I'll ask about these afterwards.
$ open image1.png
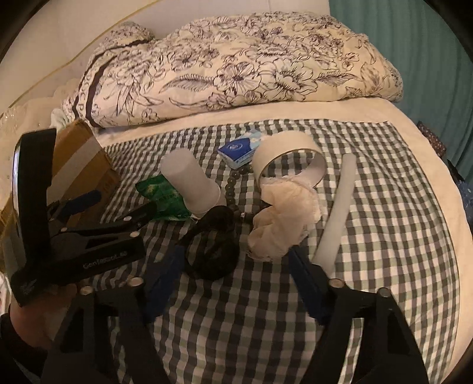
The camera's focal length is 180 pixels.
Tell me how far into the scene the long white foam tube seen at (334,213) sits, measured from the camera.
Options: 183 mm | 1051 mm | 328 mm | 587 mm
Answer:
183 mm
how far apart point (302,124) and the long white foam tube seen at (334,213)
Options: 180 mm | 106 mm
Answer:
180 mm
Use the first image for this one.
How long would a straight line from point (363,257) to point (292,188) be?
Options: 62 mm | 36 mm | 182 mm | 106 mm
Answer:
106 mm
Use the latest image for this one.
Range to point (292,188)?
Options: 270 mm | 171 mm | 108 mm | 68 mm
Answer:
171 mm
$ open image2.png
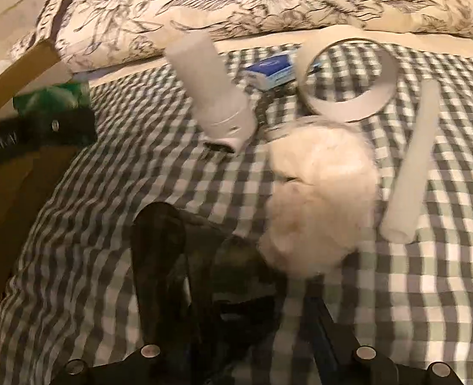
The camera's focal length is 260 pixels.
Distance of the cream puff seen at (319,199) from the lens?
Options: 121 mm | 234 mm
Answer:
121 mm
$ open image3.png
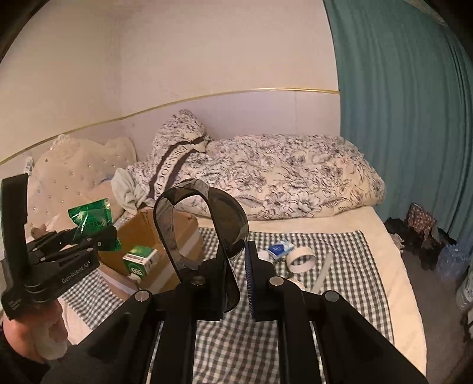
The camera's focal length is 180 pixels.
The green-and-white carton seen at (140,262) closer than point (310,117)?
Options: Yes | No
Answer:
Yes
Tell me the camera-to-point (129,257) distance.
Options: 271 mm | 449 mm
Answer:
449 mm
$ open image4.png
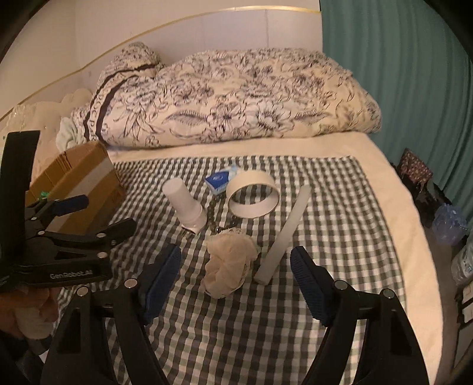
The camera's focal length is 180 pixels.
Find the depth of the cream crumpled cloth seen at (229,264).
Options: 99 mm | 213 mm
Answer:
213 mm
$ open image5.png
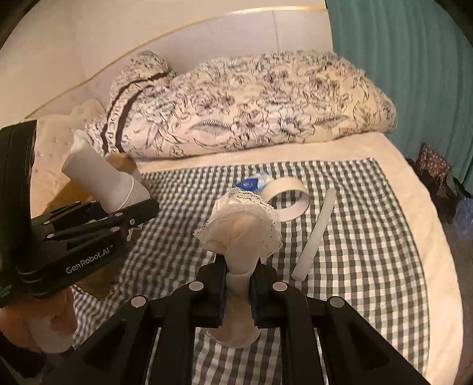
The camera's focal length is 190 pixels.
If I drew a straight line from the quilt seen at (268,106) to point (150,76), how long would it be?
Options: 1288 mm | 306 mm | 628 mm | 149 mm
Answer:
628 mm
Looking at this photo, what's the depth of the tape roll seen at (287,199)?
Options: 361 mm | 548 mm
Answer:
361 mm
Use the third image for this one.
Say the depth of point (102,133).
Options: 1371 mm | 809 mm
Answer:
1371 mm
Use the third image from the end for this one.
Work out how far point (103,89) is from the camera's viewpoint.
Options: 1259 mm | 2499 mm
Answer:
1259 mm
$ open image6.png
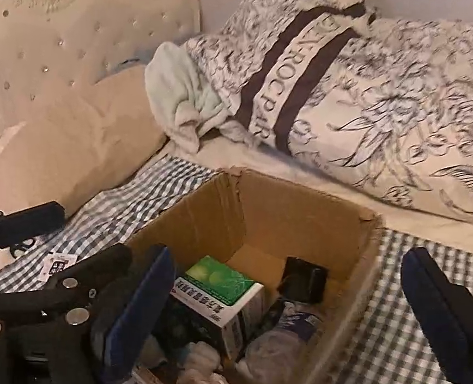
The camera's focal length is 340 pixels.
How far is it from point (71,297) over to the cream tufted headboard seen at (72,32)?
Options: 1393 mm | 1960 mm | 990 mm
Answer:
1393 mm
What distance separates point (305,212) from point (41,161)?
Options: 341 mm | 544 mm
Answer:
544 mm
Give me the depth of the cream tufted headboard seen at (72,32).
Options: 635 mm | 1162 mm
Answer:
1162 mm
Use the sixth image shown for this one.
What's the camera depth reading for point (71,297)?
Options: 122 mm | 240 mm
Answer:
122 mm
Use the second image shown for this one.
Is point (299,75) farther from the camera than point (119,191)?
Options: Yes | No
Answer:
No
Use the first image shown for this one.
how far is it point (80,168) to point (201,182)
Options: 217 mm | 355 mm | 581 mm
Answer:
217 mm
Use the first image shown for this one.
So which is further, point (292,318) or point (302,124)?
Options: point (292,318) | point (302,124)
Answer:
point (302,124)
